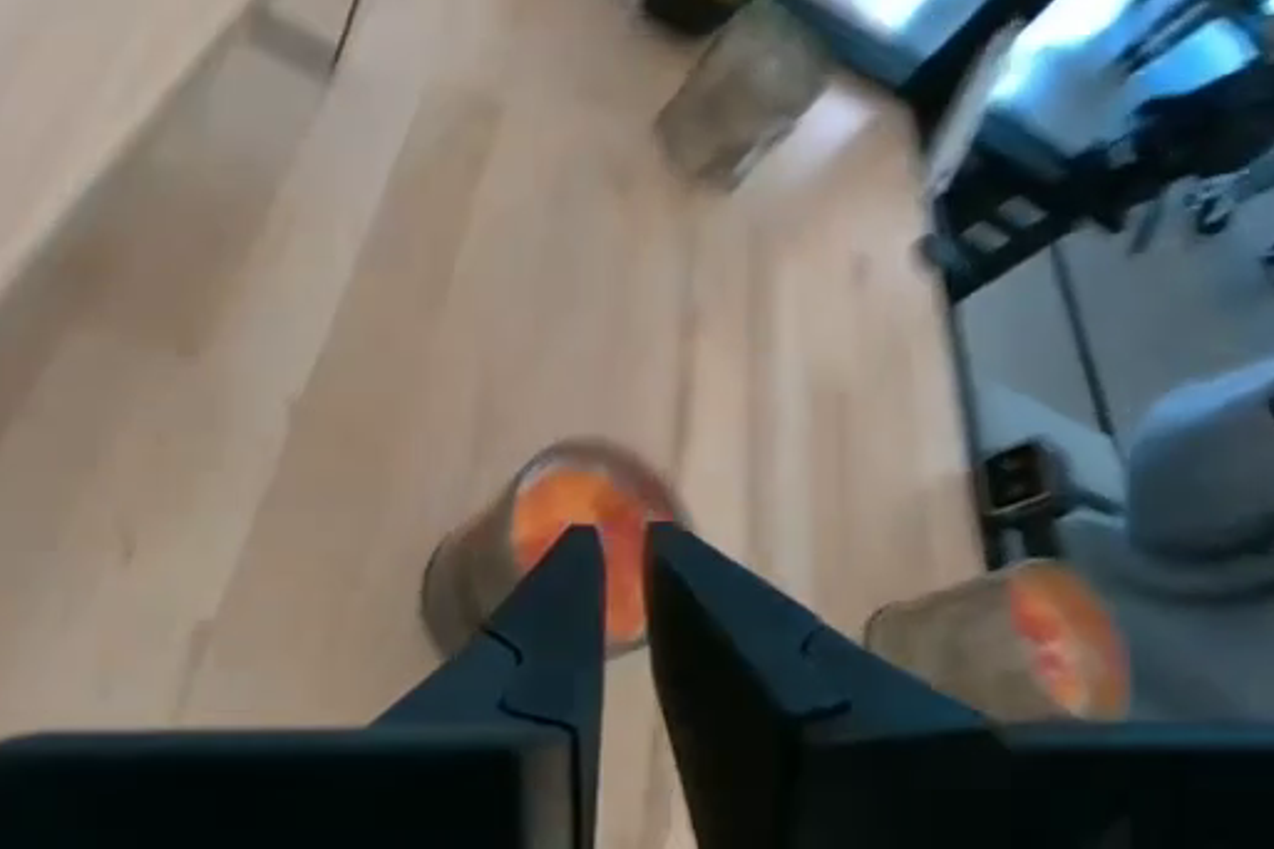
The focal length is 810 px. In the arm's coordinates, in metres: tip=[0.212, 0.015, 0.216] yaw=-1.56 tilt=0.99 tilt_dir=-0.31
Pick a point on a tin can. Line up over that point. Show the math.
Tin can: pixel (1007, 639)
Where the gripper would land: (290, 776)
Offset right in the picture: about 0.291 m
Offset up in the picture: about 0.065 m
Picture right, in the arm's axes = (cos(yaw), sin(yaw)) = (cos(-1.56), sin(-1.56)) = (0.011, -1.000)
Picture up, in the arm's axes = (-sin(yaw), cos(yaw)) = (1.000, 0.011)
Move = offset right * picture right + offset up * picture up = 0.291 * (0.011, -1.000) + 0.065 * (1.000, 0.011) = (0.068, -0.290) m
Target = tip + move = (0.212, 0.015) + (0.068, -0.290) = (0.280, -0.275) m
Distance to move = sqrt(0.068^2 + (-0.290)^2) = 0.298 m
Lined up to begin with (within 0.02 m)? 0.298 >= 0.02, so no
